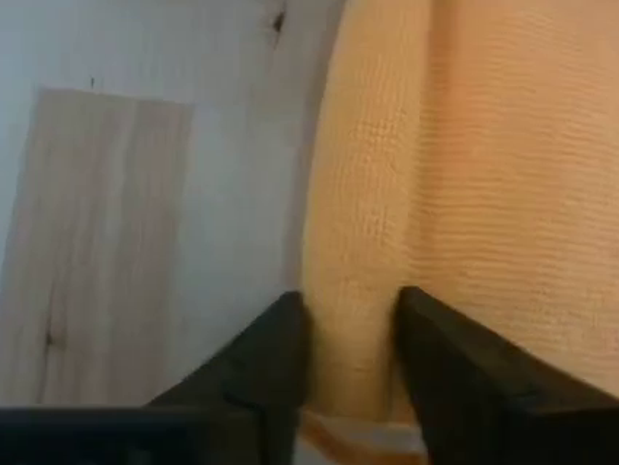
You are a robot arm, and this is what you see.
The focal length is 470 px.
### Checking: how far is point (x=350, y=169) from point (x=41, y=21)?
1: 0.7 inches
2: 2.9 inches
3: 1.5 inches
2

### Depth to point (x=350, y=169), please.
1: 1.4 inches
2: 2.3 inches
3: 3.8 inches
3

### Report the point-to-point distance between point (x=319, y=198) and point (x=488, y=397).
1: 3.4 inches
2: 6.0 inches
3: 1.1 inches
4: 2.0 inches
4

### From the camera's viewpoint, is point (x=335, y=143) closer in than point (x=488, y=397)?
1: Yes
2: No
2

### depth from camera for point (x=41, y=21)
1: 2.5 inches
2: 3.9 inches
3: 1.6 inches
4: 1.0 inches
2

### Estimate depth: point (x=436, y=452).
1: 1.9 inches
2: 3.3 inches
2

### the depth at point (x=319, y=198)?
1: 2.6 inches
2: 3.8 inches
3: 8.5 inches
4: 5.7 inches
2

